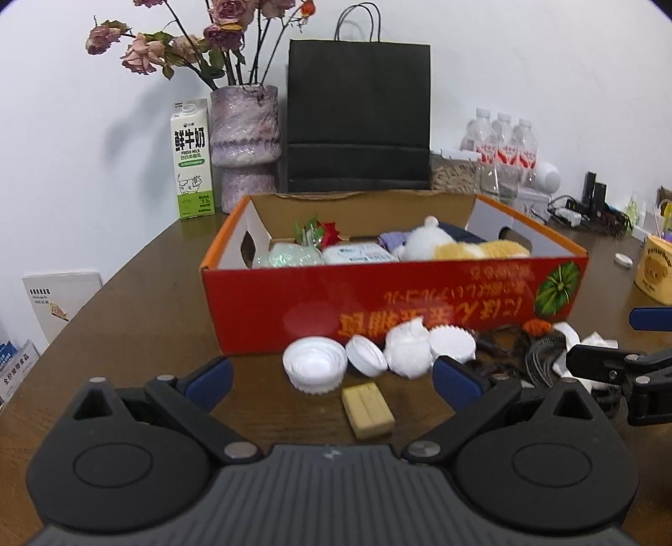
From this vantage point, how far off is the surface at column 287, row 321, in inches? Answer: 8.2 inches
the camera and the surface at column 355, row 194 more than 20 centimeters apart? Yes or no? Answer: Yes
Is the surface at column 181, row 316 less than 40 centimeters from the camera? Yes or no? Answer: Yes
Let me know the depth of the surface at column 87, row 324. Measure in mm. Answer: 248 millimeters
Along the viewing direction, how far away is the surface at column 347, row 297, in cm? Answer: 20.4 centimeters
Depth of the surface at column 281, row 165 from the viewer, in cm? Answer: 59.1 centimeters
